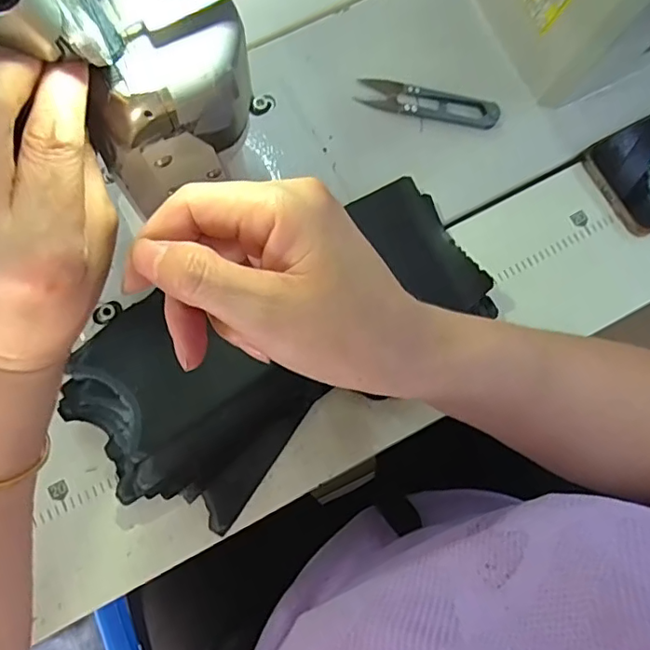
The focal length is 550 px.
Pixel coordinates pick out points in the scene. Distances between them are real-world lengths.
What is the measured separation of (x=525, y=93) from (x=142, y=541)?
0.403m

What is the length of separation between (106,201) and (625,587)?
0.234m

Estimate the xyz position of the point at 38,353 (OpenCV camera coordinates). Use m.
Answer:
(-0.115, 0.011, 0.220)

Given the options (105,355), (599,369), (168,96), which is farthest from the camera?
(105,355)

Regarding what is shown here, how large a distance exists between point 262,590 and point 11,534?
0.291m

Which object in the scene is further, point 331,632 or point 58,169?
point 331,632

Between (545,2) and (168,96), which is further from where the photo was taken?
(545,2)

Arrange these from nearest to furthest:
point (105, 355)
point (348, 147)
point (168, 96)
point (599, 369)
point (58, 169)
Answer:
1. point (58, 169)
2. point (168, 96)
3. point (599, 369)
4. point (105, 355)
5. point (348, 147)

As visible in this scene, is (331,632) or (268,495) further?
(268,495)

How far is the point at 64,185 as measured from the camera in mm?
179

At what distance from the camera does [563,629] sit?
18.3 cm

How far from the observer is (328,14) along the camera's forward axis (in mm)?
404

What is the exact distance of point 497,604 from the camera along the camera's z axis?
0.663ft

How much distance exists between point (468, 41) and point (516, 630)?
383 mm

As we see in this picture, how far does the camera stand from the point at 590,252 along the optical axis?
0.394 meters

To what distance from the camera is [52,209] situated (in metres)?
0.177

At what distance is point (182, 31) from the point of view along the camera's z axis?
0.670 feet

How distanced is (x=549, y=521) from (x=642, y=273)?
0.831 feet

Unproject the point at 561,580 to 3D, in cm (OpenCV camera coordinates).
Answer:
(8.4, 9.1, 19.4)

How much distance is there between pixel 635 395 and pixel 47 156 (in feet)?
0.910

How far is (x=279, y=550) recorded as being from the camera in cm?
50.8

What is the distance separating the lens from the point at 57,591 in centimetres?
33.0

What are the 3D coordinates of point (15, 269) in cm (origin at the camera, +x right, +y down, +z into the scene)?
(-9.8, -1.7, 17.2)
